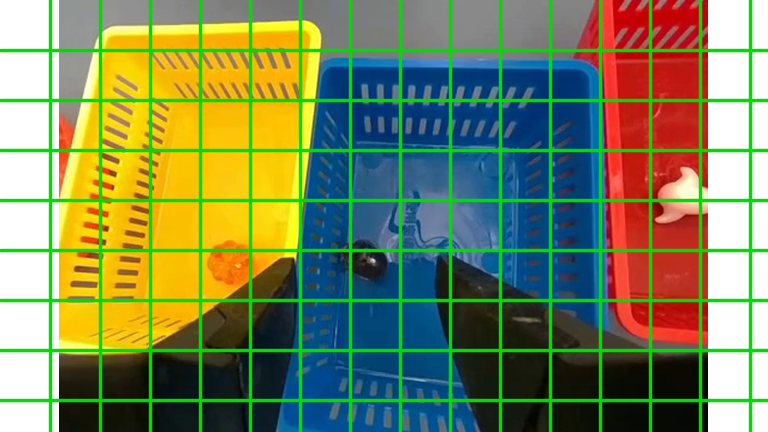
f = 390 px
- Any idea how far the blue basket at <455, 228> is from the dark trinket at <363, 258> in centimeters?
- About 5.1 centimetres.
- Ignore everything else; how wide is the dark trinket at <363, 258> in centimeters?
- About 1.6 centimetres.
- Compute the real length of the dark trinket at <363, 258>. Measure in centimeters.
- About 2.5 centimetres.
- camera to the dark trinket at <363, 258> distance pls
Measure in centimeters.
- About 19.1 centimetres.
